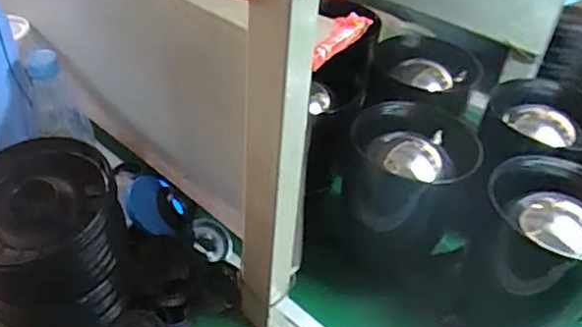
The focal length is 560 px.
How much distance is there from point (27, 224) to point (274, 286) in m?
0.242

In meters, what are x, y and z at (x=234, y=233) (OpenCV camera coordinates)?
(-0.063, 0.077, 0.623)

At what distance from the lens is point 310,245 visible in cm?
72.8

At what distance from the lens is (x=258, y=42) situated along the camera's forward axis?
1.402 ft

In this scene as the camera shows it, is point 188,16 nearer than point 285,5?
No

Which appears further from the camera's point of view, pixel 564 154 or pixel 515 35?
pixel 515 35

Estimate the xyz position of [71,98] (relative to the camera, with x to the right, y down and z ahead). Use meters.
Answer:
(-0.293, -0.086, 0.728)

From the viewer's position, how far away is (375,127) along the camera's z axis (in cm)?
63.9

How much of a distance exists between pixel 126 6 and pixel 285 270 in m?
0.334

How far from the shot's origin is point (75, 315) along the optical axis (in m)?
0.505

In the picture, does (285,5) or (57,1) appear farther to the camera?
(57,1)

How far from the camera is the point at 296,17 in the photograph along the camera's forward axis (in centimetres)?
37.7

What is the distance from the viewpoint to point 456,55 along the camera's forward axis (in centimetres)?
78.2

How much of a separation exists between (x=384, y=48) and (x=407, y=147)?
0.691ft

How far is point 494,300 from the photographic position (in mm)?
602

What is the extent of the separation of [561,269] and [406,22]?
529 millimetres

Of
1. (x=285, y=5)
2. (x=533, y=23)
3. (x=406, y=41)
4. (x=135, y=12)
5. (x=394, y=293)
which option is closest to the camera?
(x=285, y=5)

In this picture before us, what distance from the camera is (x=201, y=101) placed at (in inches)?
23.31

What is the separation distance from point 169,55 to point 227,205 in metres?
0.176

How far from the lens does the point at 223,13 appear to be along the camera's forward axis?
18.01 inches

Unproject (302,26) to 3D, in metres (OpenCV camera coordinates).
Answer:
(0.007, -0.095, 0.387)

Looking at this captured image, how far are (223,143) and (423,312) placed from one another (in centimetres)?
29.4

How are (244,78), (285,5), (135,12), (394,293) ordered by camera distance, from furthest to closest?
(394,293), (135,12), (244,78), (285,5)
